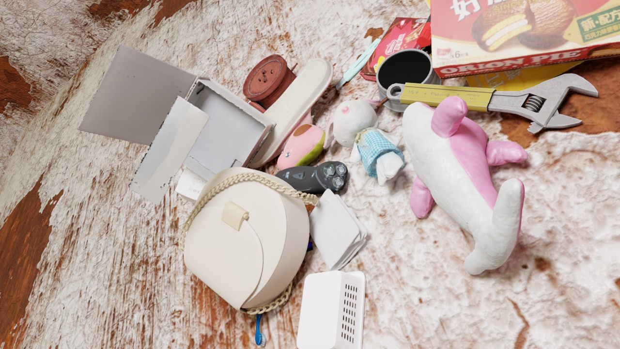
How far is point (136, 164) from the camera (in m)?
0.73
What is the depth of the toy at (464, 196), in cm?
55.5
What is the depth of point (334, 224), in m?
0.68
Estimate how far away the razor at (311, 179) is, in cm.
75.8
